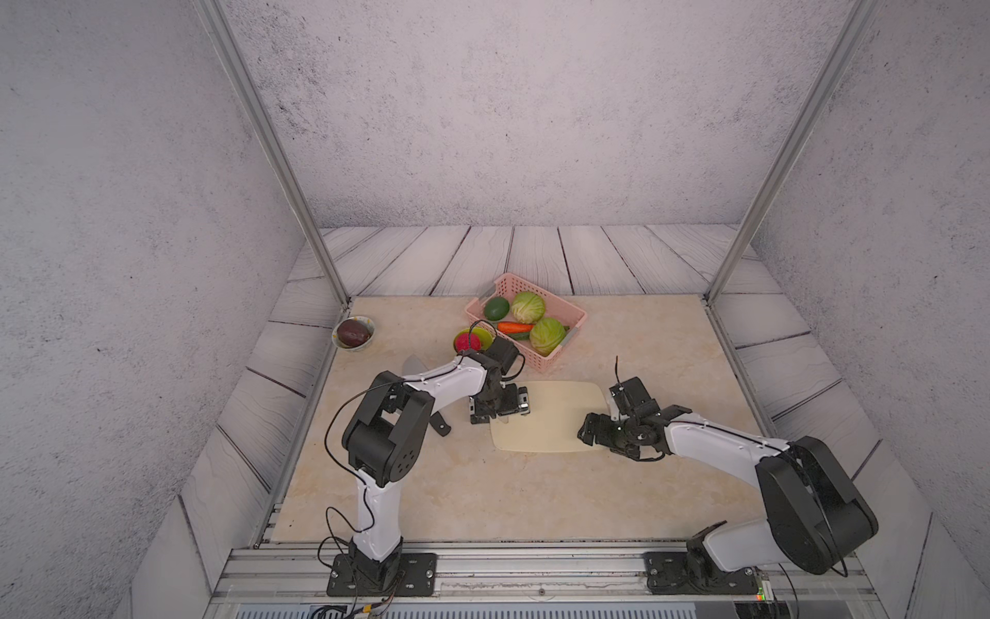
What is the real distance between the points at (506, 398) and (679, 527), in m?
0.444
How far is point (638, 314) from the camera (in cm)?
119.3
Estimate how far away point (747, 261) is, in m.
1.097
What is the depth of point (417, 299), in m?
1.243
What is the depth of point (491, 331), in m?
1.068
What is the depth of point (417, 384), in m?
0.569
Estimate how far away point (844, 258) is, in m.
0.783
